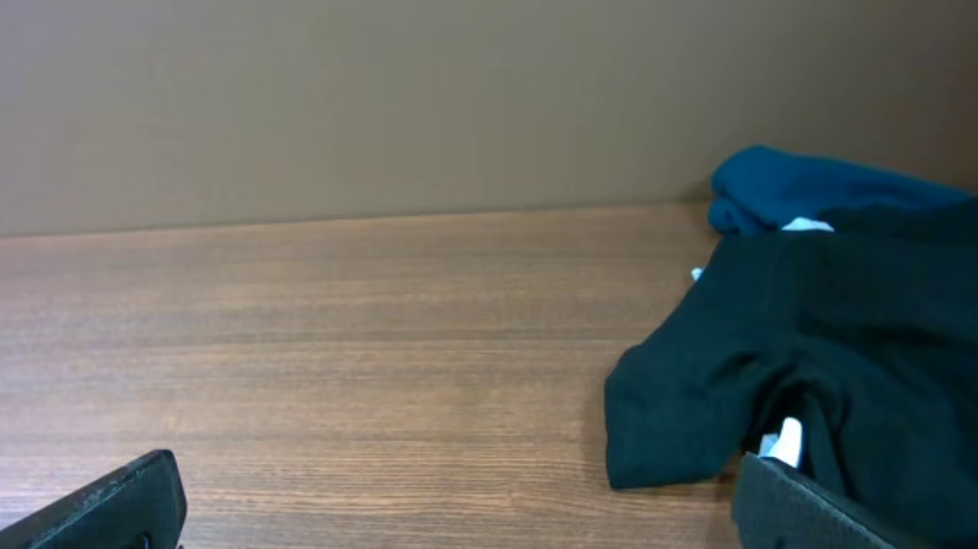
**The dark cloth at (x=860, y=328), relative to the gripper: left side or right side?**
For the dark cloth at (x=860, y=328), it's right.

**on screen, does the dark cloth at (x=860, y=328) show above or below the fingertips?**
In the picture, the dark cloth at (x=860, y=328) is above the fingertips.

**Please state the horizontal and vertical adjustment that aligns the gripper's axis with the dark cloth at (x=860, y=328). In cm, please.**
The gripper should go 22.2 centimeters right and 9.5 centimeters down.

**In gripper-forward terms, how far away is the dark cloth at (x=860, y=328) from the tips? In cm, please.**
21.5 centimeters along the approach axis.

